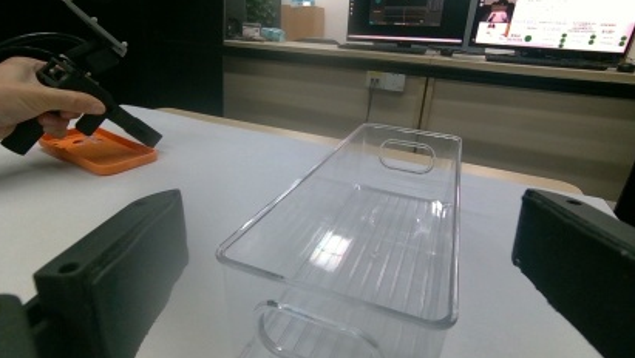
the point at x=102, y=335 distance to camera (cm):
5.6
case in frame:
1.
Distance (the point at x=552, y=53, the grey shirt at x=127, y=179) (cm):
No grey shirt in this image.
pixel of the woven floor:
Not visible.
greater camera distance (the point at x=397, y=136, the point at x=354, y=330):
point at x=397, y=136
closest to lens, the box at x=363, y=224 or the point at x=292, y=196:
point at x=292, y=196
